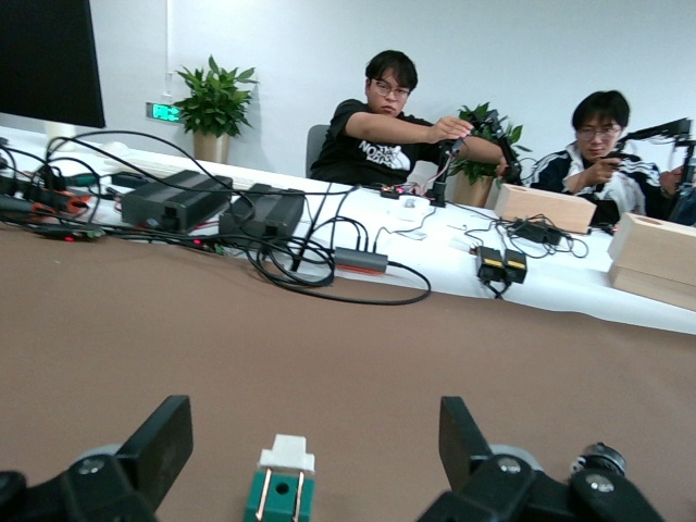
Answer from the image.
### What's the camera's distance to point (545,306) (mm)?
about 740 mm

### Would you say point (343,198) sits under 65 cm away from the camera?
no

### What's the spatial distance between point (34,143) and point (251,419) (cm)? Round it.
about 119 cm

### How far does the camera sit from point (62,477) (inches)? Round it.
about 4 in

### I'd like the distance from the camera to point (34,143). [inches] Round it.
about 45 in

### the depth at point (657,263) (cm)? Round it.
about 84 cm

